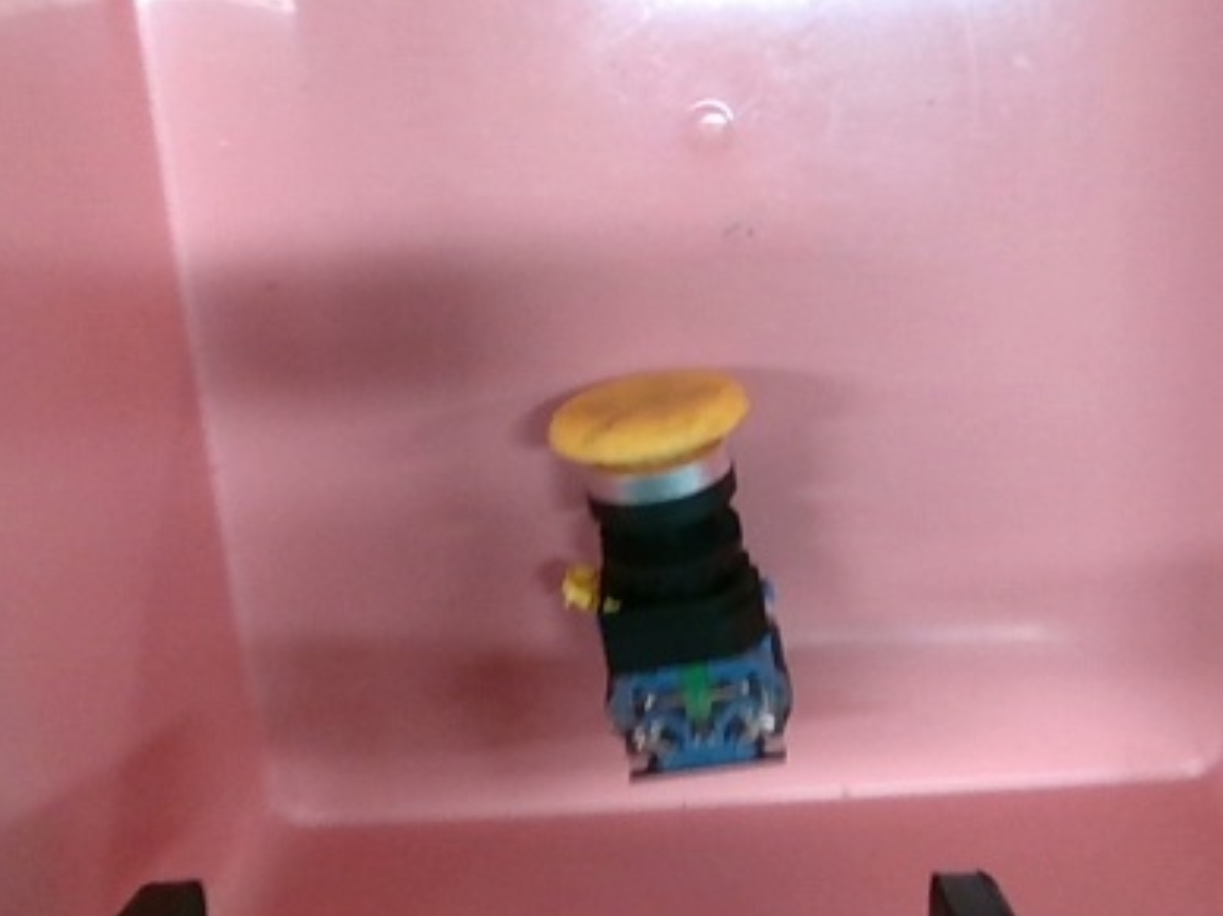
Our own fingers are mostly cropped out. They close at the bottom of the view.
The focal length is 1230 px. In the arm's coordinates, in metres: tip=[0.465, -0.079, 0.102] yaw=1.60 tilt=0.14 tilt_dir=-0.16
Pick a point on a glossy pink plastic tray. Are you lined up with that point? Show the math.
Glossy pink plastic tray: at (1110, 93)
Spot straight below the gripper: (603, 656)
Offset right in the picture ≈ 0.099 m
Offset up in the picture ≈ 0.106 m
Picture right, in the arm's axes = (cos(yaw), sin(yaw)) = (cos(1.60), sin(1.60)) = (-0.029, 1.000)
Picture up, in the arm's axes = (-sin(yaw), cos(yaw)) = (-1.000, -0.029)
Move = offset right × picture right + offset up × picture up = 0.099 × (-0.029, 1.000) + 0.106 × (-1.000, -0.029) = (-0.109, 0.096) m
Goal = tip + move = (0.465, -0.079) + (-0.109, 0.096) = (0.356, 0.017) m
Distance to move = √((-0.109)² + 0.096²) = 0.145 m
Lined up (within 0.02 m)? 0.145 ≥ 0.02, so no
